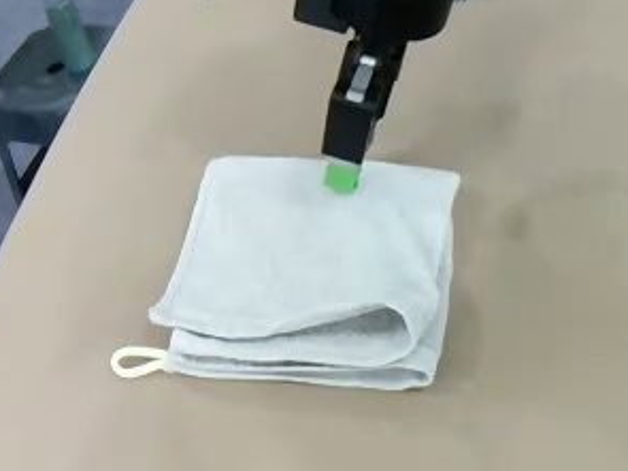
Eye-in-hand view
Question: Tell me the distance from the viewpoint to pixel [98, 339]. I need it in m.
Answer: 0.517

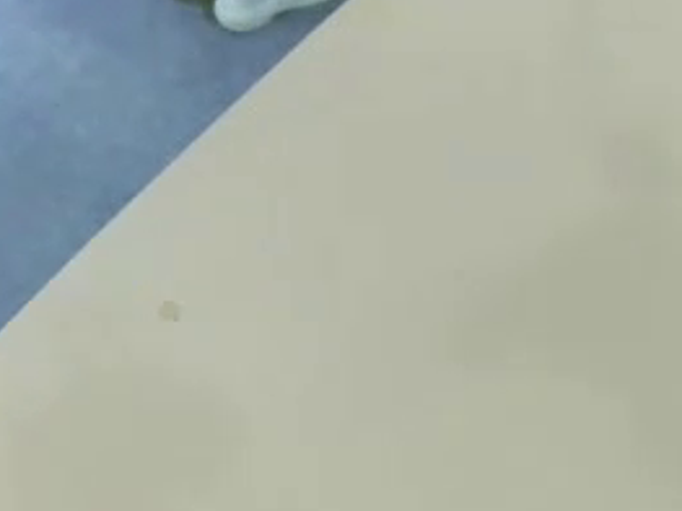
Question: Tell me the distance from the viewpoint to pixel [40, 130]. I need it in m.
Answer: 1.915

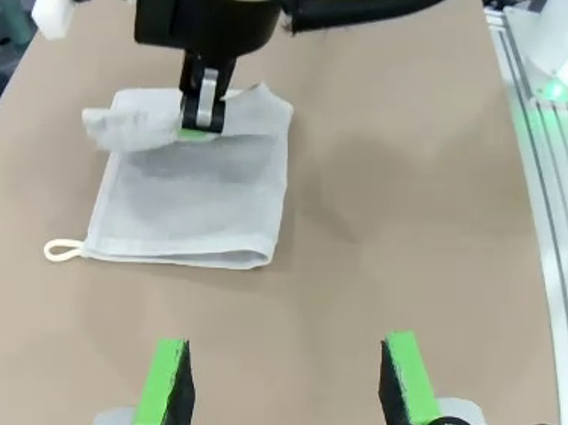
Question: Tell me the distance from the viewpoint to pixel [485, 407]. I need it in m.
Answer: 0.414

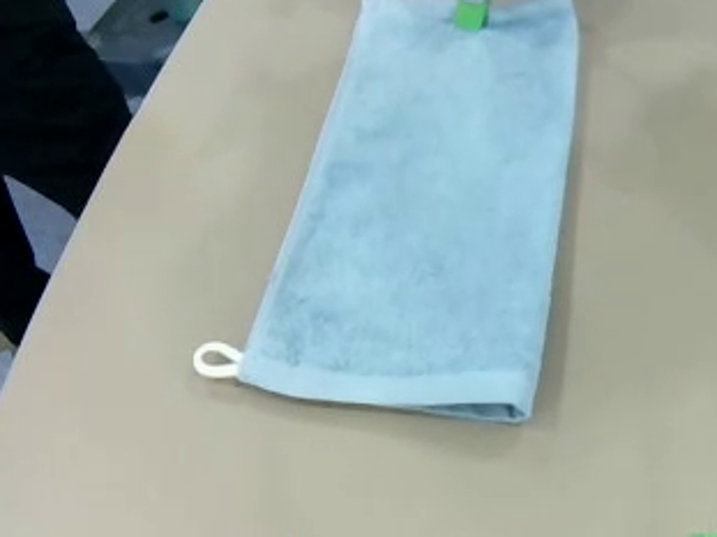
Question: Tell me the distance from the viewpoint to pixel [556, 26]. I need it in m.
Answer: 0.602

